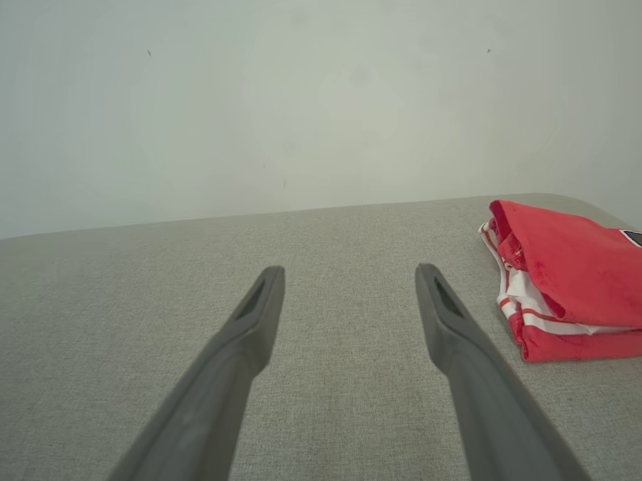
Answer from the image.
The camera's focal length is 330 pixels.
(1) Estimate the camera's range to pixel (x=241, y=246). Reply in plain English.
Solution: Pixel (x=241, y=246) sits about 39.5 centimeters away.
(2) Let me know the depth of pixel (x=439, y=347). Reply in plain English.
Solution: Maybe 8.2 centimeters.
(3) How far is it from pixel (x=12, y=29) over to pixel (x=241, y=246)? Reply in plain English.
Solution: Around 59.4 centimeters.
(4) So how far away from us is pixel (x=118, y=347) in this picture? Reply in plain English.
Solution: Looks like 27.0 centimeters.
